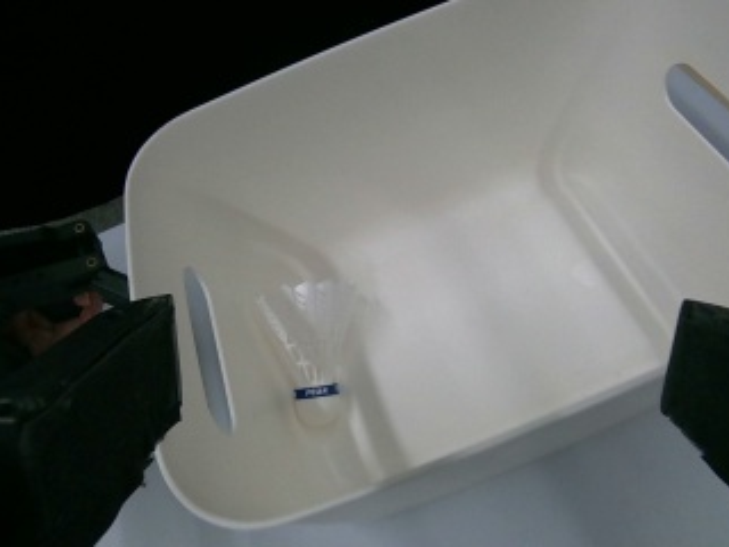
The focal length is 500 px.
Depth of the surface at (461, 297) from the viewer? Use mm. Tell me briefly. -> Roughly 312 mm from the viewpoint.
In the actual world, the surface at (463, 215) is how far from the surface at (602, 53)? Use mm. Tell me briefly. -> About 124 mm.
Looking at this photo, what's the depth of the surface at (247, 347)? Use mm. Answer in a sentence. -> That's 263 mm.
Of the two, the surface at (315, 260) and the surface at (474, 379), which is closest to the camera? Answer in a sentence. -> The surface at (474, 379) is nearer.
